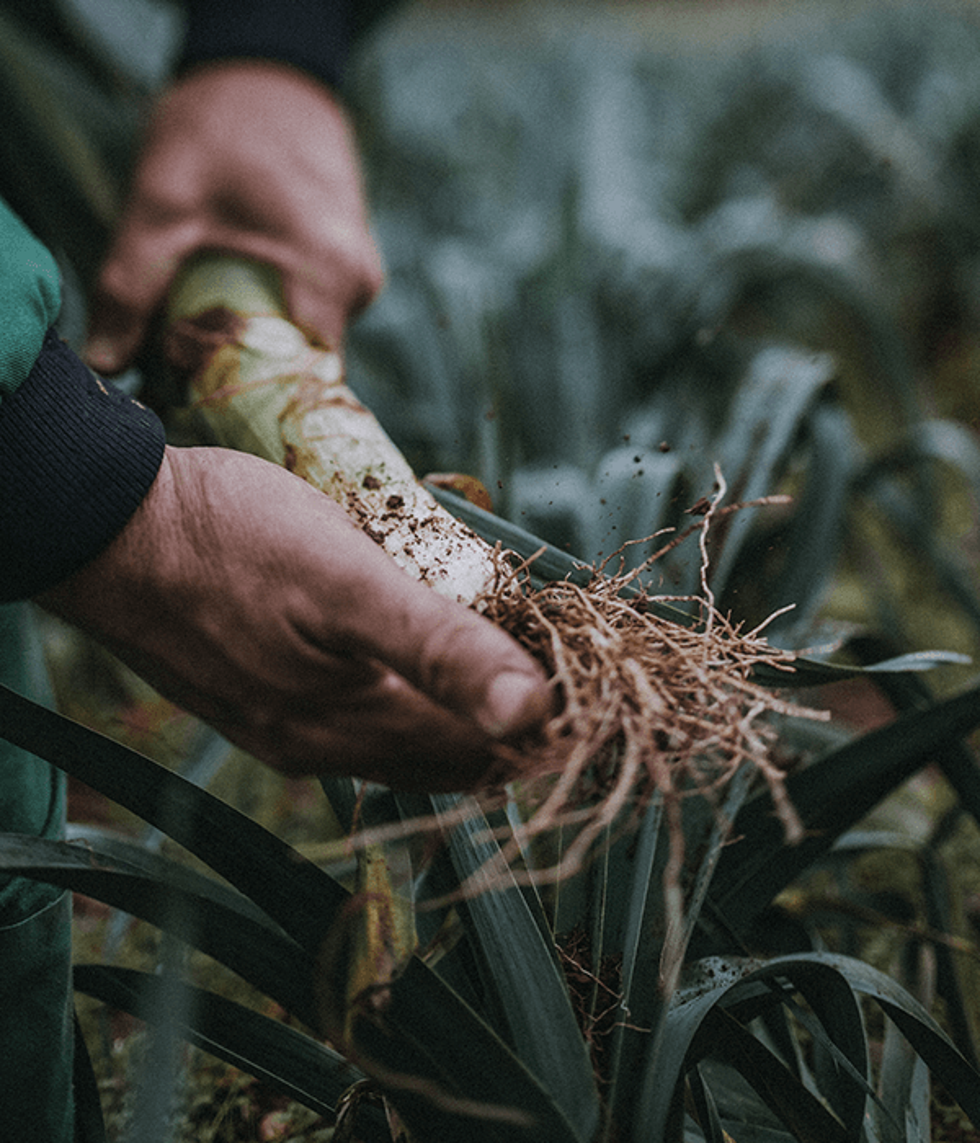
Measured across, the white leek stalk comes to 4 centimetres.
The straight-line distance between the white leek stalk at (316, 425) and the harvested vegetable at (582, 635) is 12 centimetres.
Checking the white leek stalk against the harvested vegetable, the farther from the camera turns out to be the white leek stalk.
